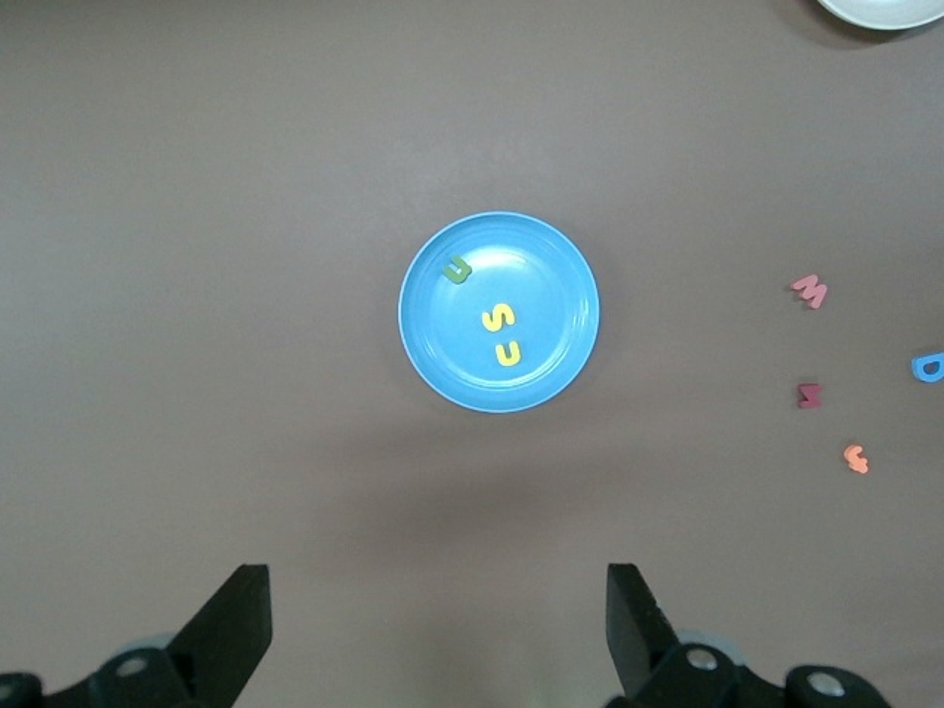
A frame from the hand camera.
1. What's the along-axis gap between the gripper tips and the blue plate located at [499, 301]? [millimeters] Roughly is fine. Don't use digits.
four hundred twenty-three millimetres
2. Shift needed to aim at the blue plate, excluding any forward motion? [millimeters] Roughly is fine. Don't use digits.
right: thirty-two millimetres, up: eighty-five millimetres
